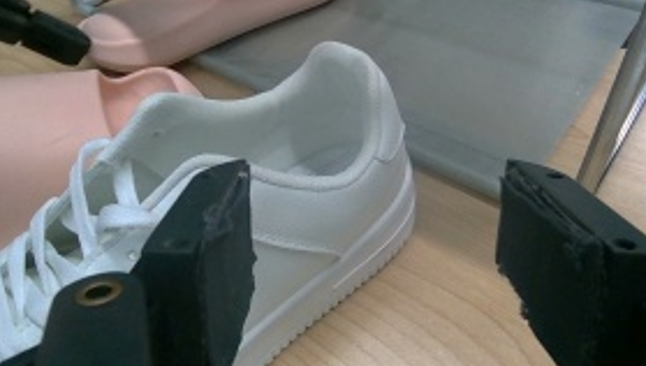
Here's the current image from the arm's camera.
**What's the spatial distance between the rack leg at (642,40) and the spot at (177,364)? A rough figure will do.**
about 190 mm

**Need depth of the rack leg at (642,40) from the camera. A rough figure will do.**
about 179 mm

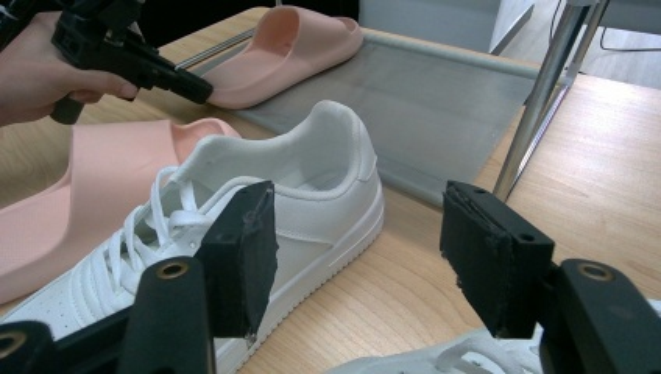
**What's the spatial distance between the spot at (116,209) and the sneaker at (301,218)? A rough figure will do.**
about 158 mm

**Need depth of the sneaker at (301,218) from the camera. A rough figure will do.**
about 194 mm

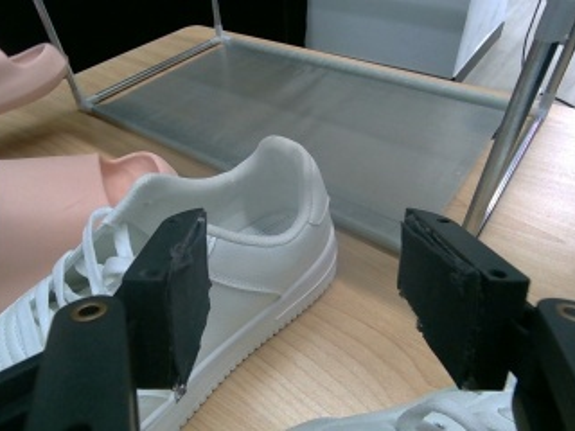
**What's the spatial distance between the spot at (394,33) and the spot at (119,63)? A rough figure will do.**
about 1463 mm

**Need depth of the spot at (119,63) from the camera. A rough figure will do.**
about 594 mm

